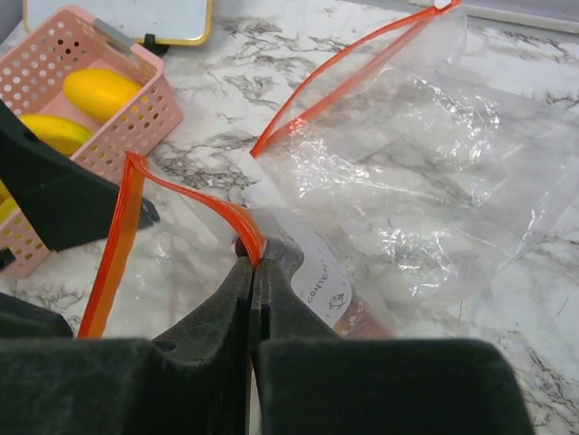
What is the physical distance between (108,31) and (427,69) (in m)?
0.376

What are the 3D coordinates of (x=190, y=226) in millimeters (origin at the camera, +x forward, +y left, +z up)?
(449, 108, -10)

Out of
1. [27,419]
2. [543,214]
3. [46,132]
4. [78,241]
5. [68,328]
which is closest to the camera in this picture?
[27,419]

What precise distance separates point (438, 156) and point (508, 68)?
140 millimetres

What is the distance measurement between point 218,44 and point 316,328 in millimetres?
544

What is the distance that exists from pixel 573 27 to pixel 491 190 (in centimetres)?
22.8

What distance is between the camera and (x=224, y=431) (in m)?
0.063

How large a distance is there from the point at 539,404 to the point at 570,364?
4.2 centimetres

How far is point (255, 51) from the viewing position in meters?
0.538

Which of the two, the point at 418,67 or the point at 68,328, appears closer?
the point at 68,328

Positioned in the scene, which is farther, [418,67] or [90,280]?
[418,67]

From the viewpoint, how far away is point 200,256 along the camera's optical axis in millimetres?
434

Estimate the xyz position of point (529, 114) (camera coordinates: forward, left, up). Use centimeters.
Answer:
(43.7, -25.1, 10.8)

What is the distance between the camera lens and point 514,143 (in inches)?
16.83

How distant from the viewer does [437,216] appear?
410mm

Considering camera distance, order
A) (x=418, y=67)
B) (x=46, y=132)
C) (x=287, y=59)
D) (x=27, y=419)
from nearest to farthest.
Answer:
(x=27, y=419)
(x=46, y=132)
(x=418, y=67)
(x=287, y=59)

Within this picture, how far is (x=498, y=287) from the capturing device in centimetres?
37.5

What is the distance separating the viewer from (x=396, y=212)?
419 millimetres

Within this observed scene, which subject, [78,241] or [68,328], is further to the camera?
[78,241]

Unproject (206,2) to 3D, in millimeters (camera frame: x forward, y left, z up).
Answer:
(514, 105, 270)

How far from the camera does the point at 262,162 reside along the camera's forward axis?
1.534 feet

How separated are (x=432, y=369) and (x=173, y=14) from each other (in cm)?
58.7

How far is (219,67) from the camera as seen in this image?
537mm
